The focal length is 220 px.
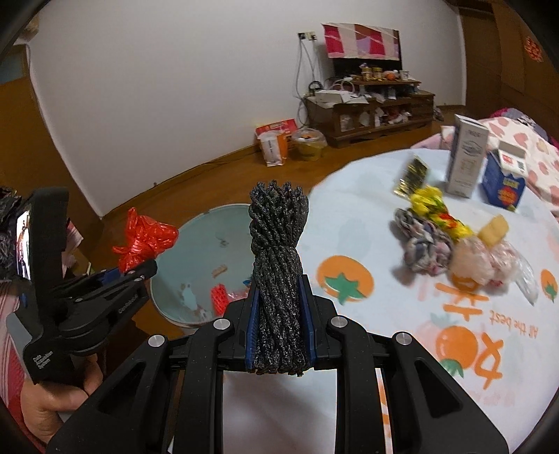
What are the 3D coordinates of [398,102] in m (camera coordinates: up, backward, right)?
(1.216, -1.573, 1.171)

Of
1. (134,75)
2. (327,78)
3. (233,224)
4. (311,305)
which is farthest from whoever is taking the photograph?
(327,78)

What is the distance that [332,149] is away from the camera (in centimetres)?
172.0

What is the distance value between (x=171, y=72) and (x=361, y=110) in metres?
1.65

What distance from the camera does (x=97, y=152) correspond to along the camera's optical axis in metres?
1.42

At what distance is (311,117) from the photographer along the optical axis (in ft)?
6.06

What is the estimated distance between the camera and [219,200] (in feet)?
4.97

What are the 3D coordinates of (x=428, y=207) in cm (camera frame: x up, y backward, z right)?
(2.7, -22.2, 19.1)

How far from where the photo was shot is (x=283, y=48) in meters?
1.40

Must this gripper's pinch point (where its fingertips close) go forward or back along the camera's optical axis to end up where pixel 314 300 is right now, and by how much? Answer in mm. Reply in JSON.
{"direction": "back", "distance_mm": 39}

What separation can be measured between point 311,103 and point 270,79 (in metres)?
0.43

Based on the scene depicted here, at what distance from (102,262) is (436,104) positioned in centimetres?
451.3

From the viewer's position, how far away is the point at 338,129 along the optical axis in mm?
1602

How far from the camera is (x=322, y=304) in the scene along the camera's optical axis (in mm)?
89

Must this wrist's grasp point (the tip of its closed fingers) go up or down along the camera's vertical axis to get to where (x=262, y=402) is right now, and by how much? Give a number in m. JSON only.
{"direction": "down", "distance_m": 0.118}

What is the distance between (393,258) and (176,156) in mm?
2017

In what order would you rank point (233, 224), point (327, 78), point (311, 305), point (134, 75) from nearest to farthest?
point (311, 305) → point (233, 224) → point (134, 75) → point (327, 78)

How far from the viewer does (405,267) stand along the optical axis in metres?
0.21

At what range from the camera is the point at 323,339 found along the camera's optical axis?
0.07 metres

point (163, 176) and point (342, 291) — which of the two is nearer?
point (342, 291)

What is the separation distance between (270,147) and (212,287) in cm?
139.2

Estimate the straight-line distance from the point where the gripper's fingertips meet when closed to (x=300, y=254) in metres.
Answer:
0.13

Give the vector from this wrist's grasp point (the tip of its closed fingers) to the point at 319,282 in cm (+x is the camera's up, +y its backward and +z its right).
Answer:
(-2.0, -9.3, 4.5)

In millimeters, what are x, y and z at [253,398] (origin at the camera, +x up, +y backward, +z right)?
(-152, -150, -20)

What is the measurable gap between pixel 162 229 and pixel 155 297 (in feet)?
0.39

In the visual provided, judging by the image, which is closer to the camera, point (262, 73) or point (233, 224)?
point (233, 224)

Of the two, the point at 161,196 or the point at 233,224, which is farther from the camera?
the point at 161,196
